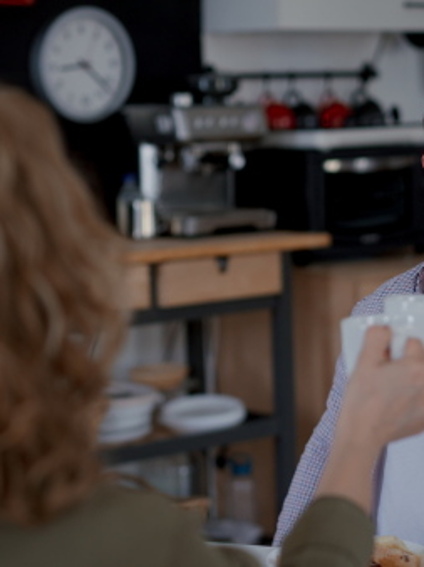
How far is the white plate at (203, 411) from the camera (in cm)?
364.1
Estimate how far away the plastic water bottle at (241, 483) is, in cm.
407.8
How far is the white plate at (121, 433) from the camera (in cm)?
343.0
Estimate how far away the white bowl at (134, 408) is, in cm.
345.9
